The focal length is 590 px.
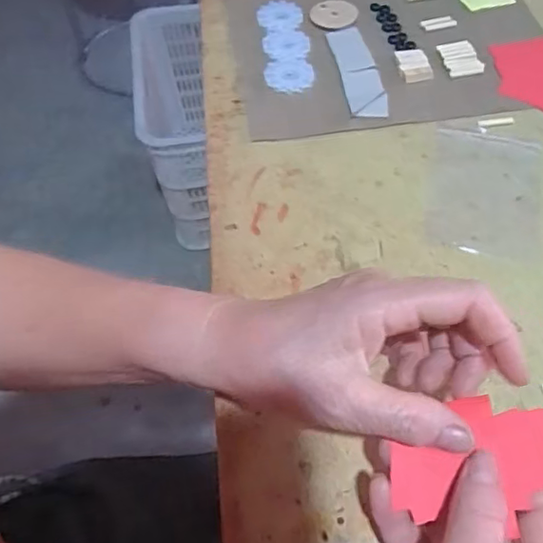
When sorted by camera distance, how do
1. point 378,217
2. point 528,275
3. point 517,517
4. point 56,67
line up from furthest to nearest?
point 56,67 > point 378,217 > point 528,275 > point 517,517

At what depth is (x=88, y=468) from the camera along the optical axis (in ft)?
1.68

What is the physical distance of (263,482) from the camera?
0.30 meters

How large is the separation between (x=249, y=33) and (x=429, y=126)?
0.19 meters

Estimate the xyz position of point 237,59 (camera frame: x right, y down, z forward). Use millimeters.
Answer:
(-26, -179, 504)

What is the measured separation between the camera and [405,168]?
42.5cm

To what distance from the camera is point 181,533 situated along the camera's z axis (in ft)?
1.48

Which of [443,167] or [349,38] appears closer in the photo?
[443,167]

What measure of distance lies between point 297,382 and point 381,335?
41 mm

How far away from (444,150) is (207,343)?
0.26 metres

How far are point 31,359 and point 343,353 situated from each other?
166 millimetres

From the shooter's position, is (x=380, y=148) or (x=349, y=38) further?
(x=349, y=38)

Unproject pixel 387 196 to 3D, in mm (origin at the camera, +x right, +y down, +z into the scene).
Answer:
(84, -54, 411)

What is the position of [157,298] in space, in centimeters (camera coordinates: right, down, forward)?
(-5.3, 1.3, 29.9)

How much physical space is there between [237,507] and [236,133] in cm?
26.7

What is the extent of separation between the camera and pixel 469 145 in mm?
433

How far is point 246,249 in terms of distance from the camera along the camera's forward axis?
389 mm

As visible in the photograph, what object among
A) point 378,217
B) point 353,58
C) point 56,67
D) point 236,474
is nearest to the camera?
point 236,474

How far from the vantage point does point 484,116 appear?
447mm

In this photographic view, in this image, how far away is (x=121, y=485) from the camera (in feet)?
1.63

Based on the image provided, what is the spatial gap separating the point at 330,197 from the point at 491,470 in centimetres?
22.8

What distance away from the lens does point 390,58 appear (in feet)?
1.63
